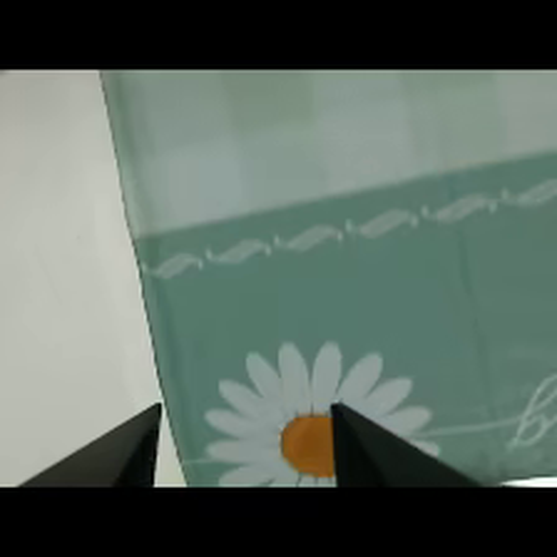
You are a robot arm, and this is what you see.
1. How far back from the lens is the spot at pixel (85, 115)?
Approx. 28.8 cm.
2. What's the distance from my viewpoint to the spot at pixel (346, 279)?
Approx. 28.2 cm.
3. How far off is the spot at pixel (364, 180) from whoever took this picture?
Approx. 27.2 cm.
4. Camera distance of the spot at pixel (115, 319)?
Approx. 30.9 cm.
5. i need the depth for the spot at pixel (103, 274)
Approx. 30.5 cm.
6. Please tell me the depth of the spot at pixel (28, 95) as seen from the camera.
Approx. 29.0 cm.
